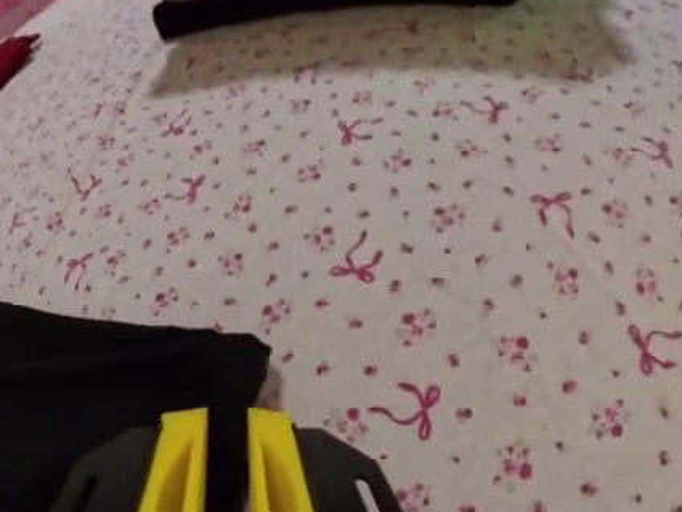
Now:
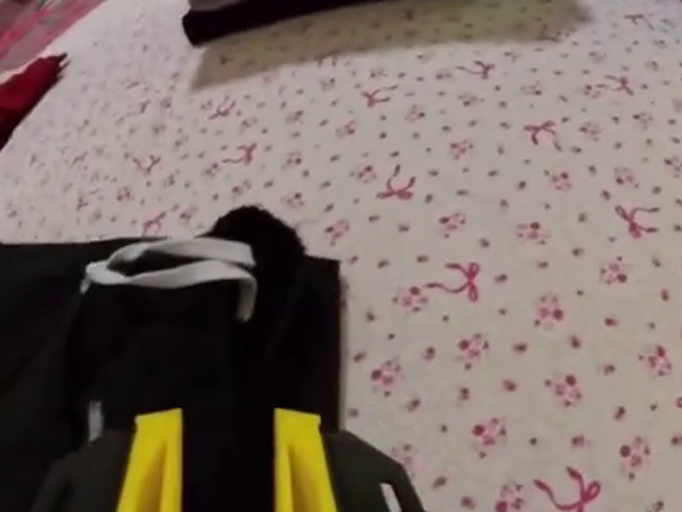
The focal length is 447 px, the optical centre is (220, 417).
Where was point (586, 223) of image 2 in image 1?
[588, 347]
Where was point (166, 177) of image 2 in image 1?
[102, 205]
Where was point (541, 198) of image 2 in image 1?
[537, 302]
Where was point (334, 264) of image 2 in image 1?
[264, 355]
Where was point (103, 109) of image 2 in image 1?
[59, 107]
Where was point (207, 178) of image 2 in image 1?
[144, 216]
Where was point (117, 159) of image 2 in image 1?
[59, 173]
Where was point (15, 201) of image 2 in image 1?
out of view
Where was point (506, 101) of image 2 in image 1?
[514, 157]
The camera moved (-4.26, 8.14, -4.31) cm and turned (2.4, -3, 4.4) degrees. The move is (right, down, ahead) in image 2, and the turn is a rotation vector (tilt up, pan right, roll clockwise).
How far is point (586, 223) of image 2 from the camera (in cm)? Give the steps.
In image 1: (588, 347)
Lens distortion: too large to triangulate
Depth by eye ≈ 21.4 cm
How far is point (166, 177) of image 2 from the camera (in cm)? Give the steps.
In image 1: (102, 205)
Lens distortion: too large to triangulate
Depth by eye ≈ 41.5 cm
